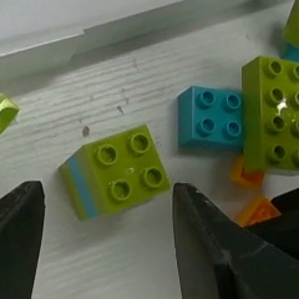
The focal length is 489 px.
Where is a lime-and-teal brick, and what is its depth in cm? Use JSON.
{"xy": [116, 168], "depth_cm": 21.1}
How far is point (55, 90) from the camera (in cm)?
27.0
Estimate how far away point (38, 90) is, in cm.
26.7
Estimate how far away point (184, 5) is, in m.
0.273
